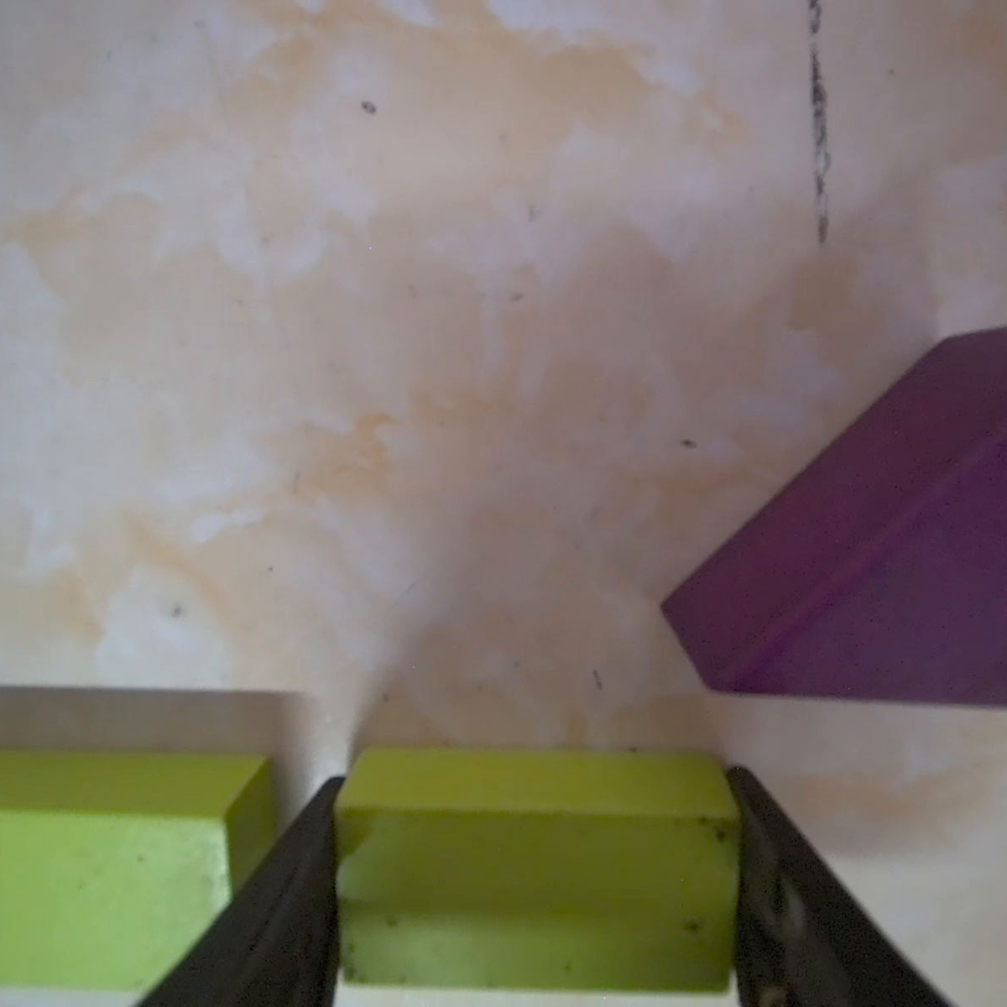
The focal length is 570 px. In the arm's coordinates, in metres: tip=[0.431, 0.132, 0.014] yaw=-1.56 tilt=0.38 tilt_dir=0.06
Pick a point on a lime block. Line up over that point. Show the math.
Lime block: pixel (536, 881)
Spot straight below the gripper: (519, 817)
Offset right in the picture ≈ 0.003 m
Offset up in the picture ≈ 0.000 m
Picture right, in the arm's axes = (cos(yaw), sin(yaw)) = (cos(-1.56), sin(-1.56)) = (0.011, -1.000)
Picture up, in the arm's axes = (-sin(yaw), cos(yaw)) = (1.000, 0.011)
Move = offset right · picture right + offset up · picture up = 0.003 · (0.011, -1.000) + 0.000 · (1.000, 0.011) = (0.000, -0.003) m
Goal = tip + move = (0.431, 0.132) + (0.000, -0.003) = (0.431, 0.129) m
Distance to move = √(0.000² + (-0.003)²) = 0.003 m
Lined up before moving (within 0.02 m)? 0.003 < 0.02, so yes
